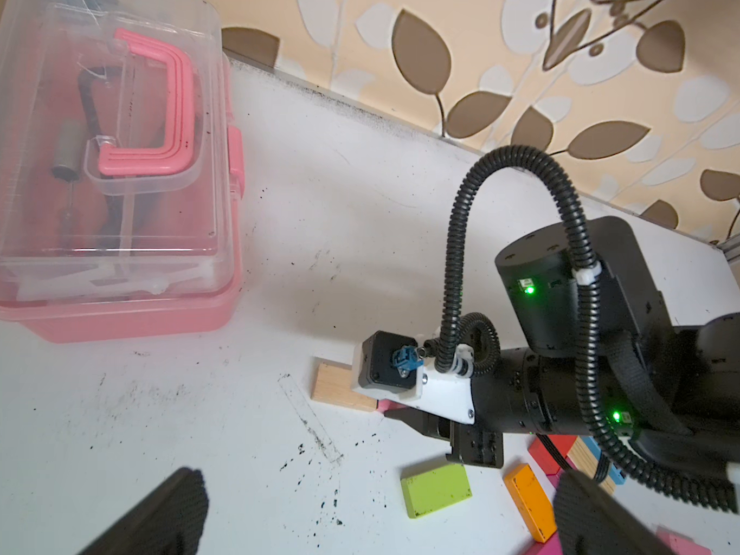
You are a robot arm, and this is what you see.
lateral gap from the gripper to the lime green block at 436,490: right by 2 inches
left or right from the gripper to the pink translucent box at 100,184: left
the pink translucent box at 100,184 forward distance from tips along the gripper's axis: 7 inches
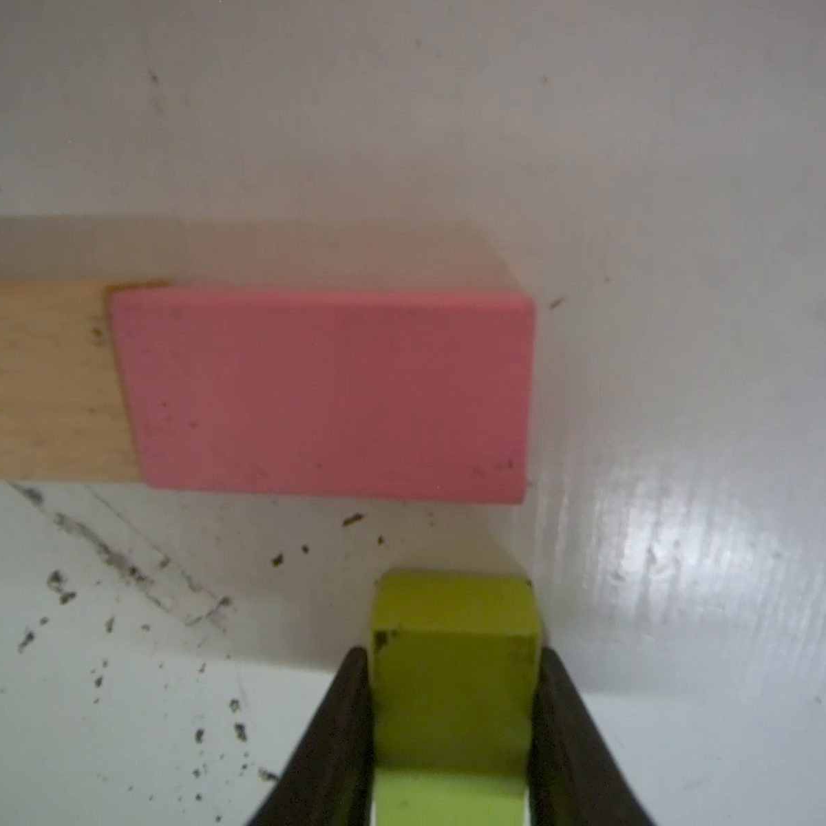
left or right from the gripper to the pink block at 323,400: left
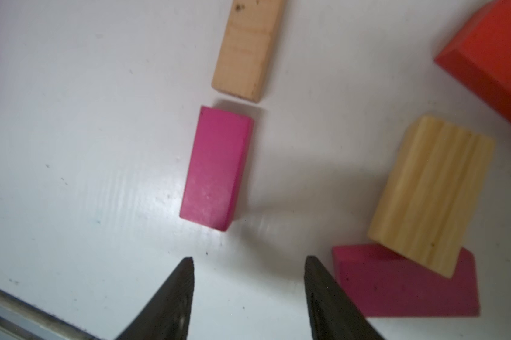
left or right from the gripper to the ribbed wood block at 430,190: right
